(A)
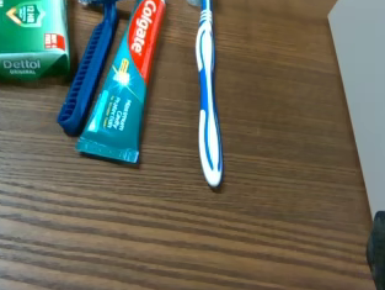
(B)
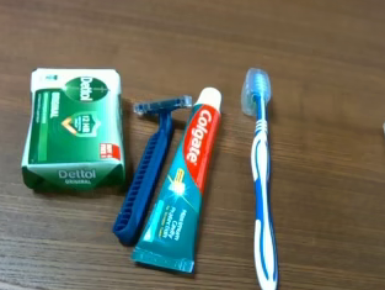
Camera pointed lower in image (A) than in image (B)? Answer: yes
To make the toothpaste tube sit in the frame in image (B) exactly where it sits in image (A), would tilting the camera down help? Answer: yes
